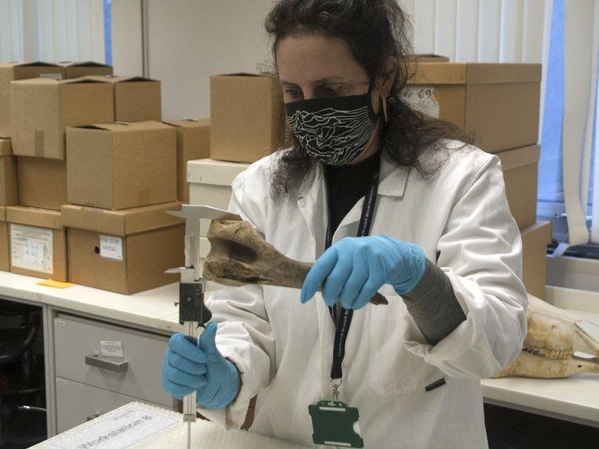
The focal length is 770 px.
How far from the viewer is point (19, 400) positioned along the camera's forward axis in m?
3.33

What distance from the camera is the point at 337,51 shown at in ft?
4.08

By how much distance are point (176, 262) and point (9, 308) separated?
906mm

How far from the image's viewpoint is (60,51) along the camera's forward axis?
358 centimetres

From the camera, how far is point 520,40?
7.91ft

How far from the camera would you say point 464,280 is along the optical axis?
3.61ft

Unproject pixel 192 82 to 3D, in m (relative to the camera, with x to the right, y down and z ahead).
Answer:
(-0.45, -0.59, 3.20)

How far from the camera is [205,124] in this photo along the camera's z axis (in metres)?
2.62

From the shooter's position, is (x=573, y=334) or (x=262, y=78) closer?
(x=573, y=334)

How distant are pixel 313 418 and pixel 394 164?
446 millimetres

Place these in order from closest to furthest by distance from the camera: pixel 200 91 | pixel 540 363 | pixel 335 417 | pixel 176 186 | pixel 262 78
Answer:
pixel 335 417, pixel 540 363, pixel 262 78, pixel 176 186, pixel 200 91

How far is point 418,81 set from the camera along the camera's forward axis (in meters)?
1.90

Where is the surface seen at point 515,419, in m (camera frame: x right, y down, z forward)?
(0.59, 0.53, 2.11)

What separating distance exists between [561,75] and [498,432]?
1122 mm

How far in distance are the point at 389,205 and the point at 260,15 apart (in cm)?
184

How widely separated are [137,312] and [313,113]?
3.61 feet

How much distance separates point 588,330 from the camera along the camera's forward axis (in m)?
2.15

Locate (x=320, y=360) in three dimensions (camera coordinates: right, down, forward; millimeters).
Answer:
(35, 226, 1279)

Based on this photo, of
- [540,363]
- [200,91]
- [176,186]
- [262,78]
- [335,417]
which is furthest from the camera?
[200,91]

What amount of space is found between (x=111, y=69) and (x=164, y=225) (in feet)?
2.74

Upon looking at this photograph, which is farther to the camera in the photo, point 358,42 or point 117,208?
point 117,208

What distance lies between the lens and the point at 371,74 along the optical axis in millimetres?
1309

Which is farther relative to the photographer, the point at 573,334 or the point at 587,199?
the point at 587,199
